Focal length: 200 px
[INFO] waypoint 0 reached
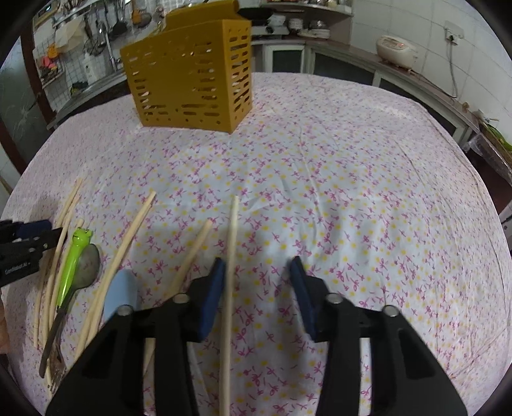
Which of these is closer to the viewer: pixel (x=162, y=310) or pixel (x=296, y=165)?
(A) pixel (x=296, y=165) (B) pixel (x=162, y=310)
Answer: B
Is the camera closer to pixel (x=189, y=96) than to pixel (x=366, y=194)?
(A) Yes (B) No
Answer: B
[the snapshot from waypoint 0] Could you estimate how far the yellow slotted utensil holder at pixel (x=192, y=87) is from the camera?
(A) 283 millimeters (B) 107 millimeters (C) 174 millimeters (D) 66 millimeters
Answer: C
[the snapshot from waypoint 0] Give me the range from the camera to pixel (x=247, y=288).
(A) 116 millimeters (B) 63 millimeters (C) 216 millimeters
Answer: A
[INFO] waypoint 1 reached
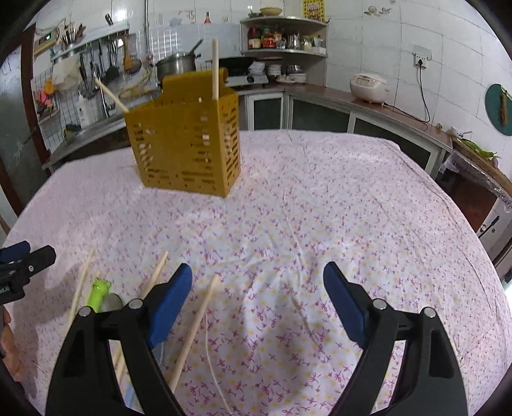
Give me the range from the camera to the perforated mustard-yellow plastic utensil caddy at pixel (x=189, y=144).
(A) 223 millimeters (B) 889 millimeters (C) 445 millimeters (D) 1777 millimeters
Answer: A
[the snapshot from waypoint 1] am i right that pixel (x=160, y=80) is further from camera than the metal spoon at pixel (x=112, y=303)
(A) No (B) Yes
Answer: B
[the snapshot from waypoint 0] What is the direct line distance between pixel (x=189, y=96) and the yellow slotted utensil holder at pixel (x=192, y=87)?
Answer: 12 millimeters.
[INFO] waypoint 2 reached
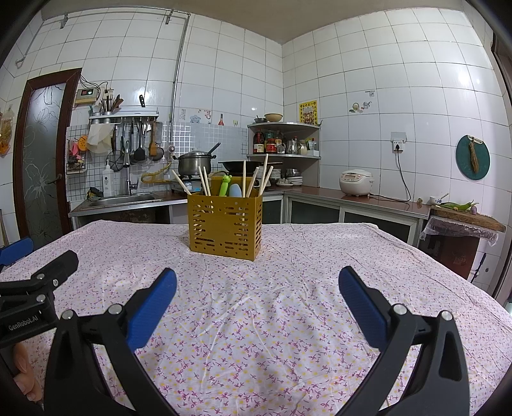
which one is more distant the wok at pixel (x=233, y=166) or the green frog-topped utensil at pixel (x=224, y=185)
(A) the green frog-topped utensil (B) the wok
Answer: B
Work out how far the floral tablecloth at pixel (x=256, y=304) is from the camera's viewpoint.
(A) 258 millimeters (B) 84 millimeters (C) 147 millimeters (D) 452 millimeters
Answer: A
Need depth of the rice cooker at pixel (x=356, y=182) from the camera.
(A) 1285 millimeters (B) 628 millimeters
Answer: A
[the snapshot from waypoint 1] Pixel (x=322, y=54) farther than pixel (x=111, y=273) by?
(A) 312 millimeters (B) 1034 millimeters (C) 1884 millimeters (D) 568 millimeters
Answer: B
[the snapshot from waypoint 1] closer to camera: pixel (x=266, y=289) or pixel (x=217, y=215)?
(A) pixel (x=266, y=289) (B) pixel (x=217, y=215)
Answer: A
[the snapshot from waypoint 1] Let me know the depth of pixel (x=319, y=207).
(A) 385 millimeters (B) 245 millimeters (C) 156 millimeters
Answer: B
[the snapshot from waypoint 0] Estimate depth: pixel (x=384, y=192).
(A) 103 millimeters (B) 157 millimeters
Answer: B
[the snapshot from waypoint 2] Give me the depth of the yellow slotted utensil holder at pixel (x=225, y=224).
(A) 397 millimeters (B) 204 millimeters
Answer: A
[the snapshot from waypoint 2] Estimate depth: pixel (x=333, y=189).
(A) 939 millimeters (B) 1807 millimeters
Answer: B
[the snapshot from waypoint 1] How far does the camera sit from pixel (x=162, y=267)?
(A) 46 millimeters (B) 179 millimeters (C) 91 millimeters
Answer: B
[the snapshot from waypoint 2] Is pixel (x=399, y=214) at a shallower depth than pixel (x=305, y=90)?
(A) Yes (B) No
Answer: A
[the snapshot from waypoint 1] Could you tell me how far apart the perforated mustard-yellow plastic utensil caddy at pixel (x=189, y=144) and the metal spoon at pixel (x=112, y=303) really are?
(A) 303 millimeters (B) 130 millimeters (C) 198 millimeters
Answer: C
